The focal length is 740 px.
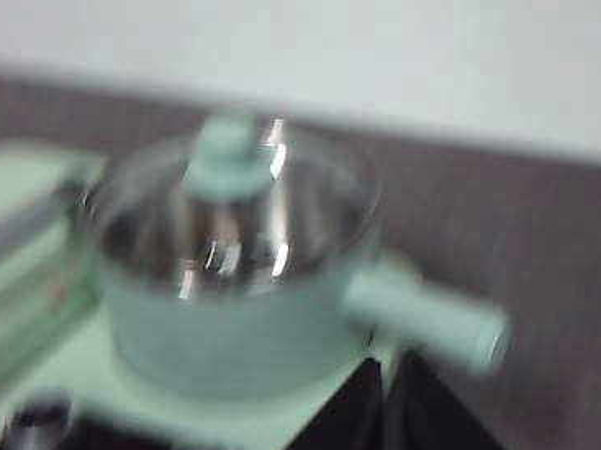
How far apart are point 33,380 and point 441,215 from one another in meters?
0.37

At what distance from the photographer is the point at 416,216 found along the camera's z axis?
0.66 metres

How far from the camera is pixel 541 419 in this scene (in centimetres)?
45.4

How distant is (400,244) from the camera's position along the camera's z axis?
0.62m

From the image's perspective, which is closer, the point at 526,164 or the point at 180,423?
the point at 180,423

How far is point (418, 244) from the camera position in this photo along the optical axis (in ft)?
2.04

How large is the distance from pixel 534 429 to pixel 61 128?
0.61 meters

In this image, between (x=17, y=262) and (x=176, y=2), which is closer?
(x=17, y=262)

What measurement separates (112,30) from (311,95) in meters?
0.26

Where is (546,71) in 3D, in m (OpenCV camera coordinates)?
(0.249, -0.157, 0.725)

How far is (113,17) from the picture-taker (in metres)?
0.91

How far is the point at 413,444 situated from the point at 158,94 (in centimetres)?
86.7

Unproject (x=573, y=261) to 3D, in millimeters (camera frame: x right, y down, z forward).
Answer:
(227, 30, 594)

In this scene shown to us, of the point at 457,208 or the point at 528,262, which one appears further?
the point at 457,208

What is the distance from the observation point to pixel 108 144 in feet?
2.63

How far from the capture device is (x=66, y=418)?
37.5 cm

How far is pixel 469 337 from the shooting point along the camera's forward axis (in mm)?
345

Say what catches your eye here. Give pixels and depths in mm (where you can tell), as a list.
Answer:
- glass lid [231, 193]
- small steamer [236, 288]: 350 mm
